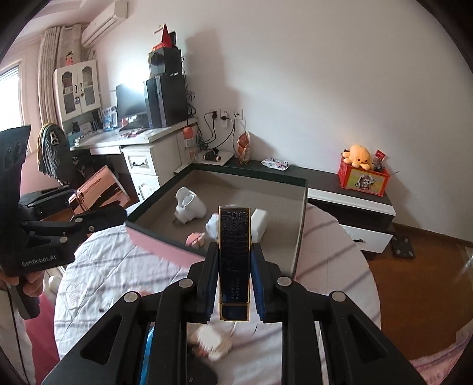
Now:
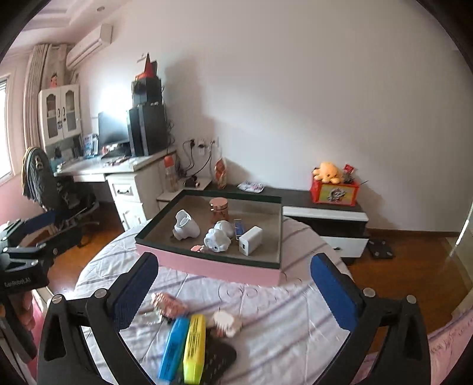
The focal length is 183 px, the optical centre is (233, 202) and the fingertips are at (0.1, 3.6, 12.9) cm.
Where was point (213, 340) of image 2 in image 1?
[194, 359]
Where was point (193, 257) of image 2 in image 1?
[184, 249]
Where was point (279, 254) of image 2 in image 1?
[296, 252]
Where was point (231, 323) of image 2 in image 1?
[216, 344]
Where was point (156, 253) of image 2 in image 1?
[147, 239]
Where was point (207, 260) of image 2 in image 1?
[199, 255]
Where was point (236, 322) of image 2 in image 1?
[224, 342]
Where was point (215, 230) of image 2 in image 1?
[218, 216]
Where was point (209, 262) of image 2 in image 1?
[202, 258]
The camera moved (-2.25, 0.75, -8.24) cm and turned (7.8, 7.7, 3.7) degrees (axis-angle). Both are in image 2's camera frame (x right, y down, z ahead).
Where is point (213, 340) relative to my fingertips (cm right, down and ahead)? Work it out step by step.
Same point in image 1: (194, 359)
Lens distortion: too large to triangulate
Depth by eye ~ 19.3 cm
Right of the camera ~ -2.6 cm
Down from the camera ~ 18.4 cm
From the fingertips = (right, down, depth) - fingertips = (-2.6, 18.4, 19.3) - (0.1, 3.6, 12.9) = (-2.7, 14.8, 6.4) cm
If I closed now, would that point be between the fingertips? no
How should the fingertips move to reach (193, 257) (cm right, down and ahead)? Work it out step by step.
Same point in image 1: (184, 249)
Lens distortion: small
Corrected for the turn = (184, 249) rotated by (-7.8, -7.7, -3.7) degrees = (158, 284)
Disparity in x = 158 - 193 = -35 px
Pixels from centre = 158 - 233 = -75 px
Depth = (focal length * move right - pixels from centre * move ahead) / disparity = (183 * (-2.25) - (-75) * (-8.24)) / (-35) = (-411.75 - 618) / (-35) = -1029.75 / (-35) = 29.4 cm
Right of the camera ~ -6.7 cm
Down from the camera ~ 9.1 cm
From the fingertips = (right, down, depth) - fingertips = (-6.7, 9.1, 29.4) - (0.1, 3.6, 12.9) = (-6.8, 5.5, 16.5) cm
If I closed now, would that point be between the fingertips? no
